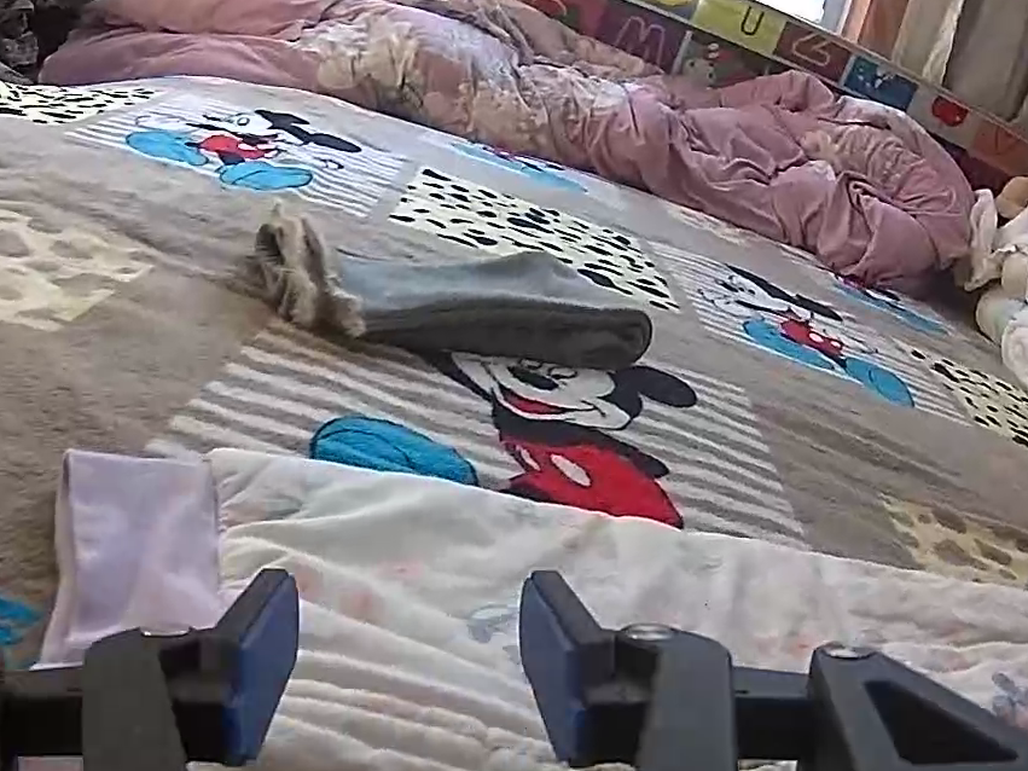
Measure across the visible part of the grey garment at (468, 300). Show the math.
Actual size ≈ 25.8 cm
Edges: (253, 257), (650, 337)
Apparent size = √((650 − 253)² + (337 − 257)²) = 405 px
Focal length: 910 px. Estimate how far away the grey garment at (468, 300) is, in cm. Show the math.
Distance from the camera = focal length × actual size ÷ apparent size = 910 × 25.8 ÷ 405 = 58.0 cm
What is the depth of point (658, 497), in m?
0.419
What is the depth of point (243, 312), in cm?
48.0
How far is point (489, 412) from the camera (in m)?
0.451
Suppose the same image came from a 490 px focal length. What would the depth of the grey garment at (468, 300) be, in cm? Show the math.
Distance from the camera = focal length × actual size ÷ apparent size = 490 × 25.8 ÷ 405 = 31.2 cm
